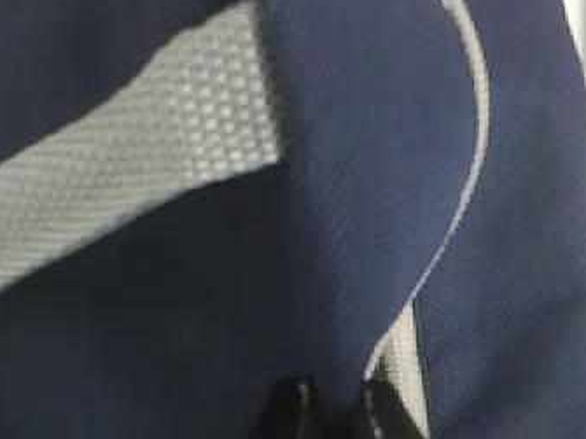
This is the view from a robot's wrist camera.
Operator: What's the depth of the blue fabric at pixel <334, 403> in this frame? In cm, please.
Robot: 10.4cm
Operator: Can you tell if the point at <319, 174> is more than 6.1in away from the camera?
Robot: No
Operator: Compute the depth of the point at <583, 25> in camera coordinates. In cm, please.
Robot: 36.0cm
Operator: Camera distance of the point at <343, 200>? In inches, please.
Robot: 3.7in
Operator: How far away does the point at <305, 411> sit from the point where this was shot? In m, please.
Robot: 0.104m
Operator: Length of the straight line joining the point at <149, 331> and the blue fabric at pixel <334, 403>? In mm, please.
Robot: 29mm
